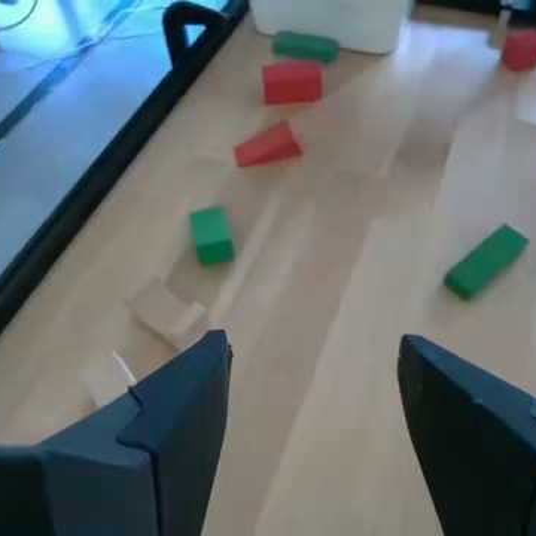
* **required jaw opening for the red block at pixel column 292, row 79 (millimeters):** 40
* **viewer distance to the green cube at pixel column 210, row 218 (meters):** 0.420
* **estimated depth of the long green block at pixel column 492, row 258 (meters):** 0.384
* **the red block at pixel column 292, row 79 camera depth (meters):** 0.507
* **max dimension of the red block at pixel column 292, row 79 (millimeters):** 62
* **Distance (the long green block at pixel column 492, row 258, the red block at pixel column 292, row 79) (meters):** 0.276
